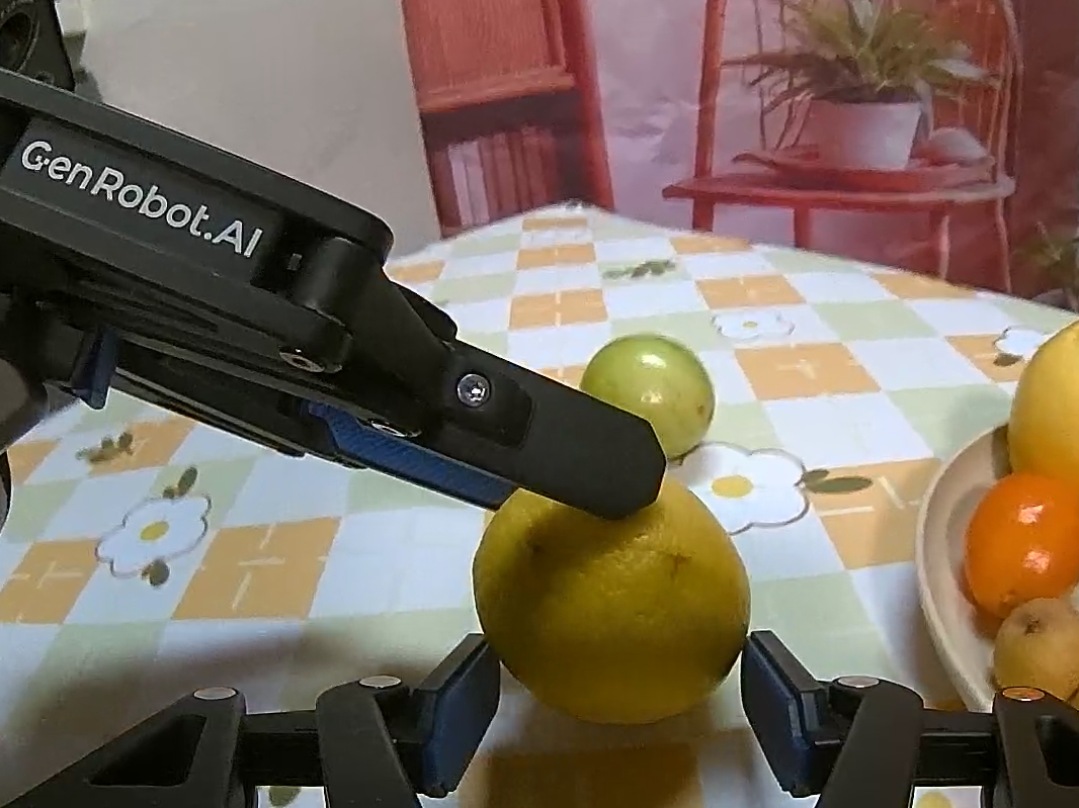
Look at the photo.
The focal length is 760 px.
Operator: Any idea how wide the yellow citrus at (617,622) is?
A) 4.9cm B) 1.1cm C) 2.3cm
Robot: A)
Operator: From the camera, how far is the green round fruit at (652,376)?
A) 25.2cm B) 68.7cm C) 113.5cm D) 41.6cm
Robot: A)
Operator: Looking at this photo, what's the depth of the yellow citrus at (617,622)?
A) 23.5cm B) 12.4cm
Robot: B)
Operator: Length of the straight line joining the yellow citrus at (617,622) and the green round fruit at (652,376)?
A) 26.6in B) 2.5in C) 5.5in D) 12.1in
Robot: C)
